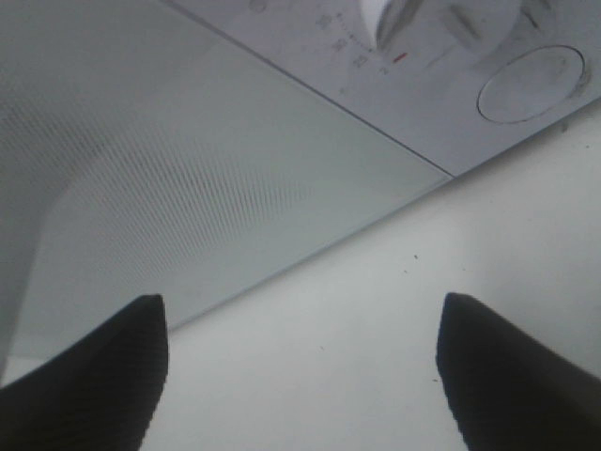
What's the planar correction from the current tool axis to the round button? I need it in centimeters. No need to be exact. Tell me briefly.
8 cm right and 6 cm up, roughly.
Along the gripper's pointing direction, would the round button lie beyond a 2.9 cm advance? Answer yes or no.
Yes.
